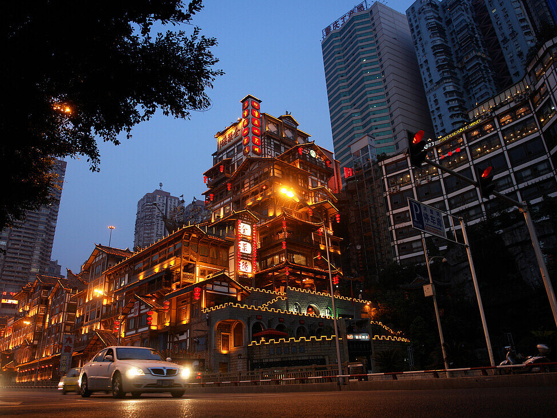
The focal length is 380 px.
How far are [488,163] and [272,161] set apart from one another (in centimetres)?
3489

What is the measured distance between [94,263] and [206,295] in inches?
1401

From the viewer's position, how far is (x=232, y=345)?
38577mm

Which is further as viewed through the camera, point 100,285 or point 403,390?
point 100,285

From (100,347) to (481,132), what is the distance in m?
68.8

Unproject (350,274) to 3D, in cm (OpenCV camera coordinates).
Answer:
(1308, 1185, 6950)

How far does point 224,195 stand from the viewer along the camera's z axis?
69.9 m

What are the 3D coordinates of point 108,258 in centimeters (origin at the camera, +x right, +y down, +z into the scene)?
(-2910, 837, 6400)

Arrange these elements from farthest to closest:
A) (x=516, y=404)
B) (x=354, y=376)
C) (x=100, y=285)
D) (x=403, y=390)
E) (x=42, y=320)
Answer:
1. (x=42, y=320)
2. (x=100, y=285)
3. (x=354, y=376)
4. (x=403, y=390)
5. (x=516, y=404)

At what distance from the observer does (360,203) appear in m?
78.7

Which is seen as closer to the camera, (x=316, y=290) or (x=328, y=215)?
(x=316, y=290)

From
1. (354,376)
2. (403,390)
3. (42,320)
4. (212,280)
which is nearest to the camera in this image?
(403,390)

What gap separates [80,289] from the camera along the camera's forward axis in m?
69.4

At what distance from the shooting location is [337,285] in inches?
2281

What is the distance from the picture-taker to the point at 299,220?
5594 centimetres

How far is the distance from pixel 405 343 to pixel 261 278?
2148 cm

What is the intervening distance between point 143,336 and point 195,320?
1174cm

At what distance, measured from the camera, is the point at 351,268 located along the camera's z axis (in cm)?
7044

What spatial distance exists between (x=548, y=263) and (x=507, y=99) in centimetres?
3952

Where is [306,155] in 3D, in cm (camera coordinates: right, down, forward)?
(512, -974, 6985)

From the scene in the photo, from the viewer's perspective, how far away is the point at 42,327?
7644 cm

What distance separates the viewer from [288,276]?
50.7 m

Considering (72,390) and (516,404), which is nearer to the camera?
(516,404)
